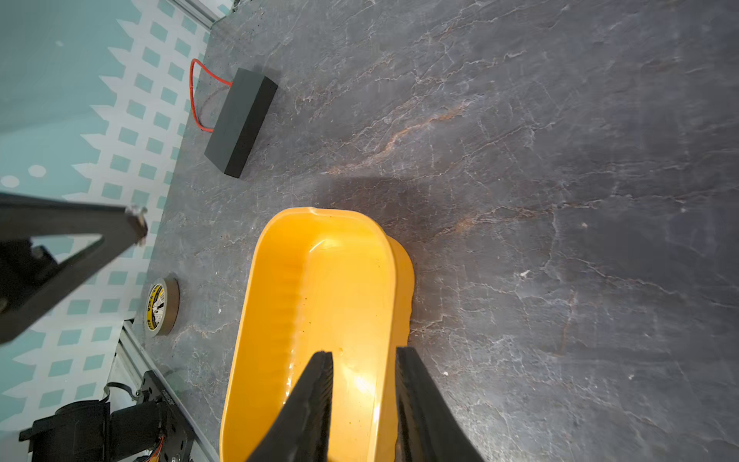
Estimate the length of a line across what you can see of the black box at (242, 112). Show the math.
True span ≈ 16.0 cm
Endpoints: (219, 169), (259, 74)
Span in pixels = √((259 - 219)² + (169 - 74)²) = 103 px
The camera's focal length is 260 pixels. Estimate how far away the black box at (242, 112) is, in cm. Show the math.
Depth = focal length × true span / span in pixels = 260 × 16.0 / 103 = 40.4 cm
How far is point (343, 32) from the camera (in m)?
0.36
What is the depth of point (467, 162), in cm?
23.1
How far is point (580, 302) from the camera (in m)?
0.17
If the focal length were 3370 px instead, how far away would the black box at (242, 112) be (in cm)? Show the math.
Depth = focal length × true span / span in pixels = 3370 × 16.0 / 103 = 523.5 cm
